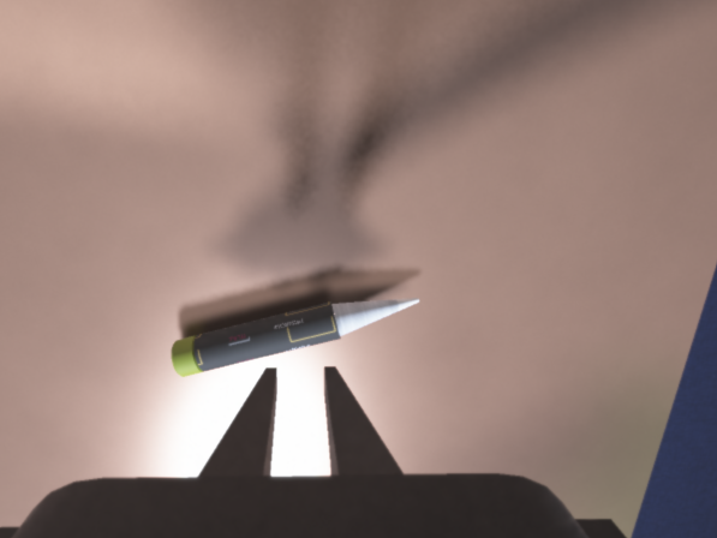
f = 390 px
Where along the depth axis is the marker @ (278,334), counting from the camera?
~16.3 cm.
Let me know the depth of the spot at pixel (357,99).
~15.2 cm.
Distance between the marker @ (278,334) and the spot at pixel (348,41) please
~11.8 cm.
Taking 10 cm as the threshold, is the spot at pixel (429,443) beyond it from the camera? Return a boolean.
True
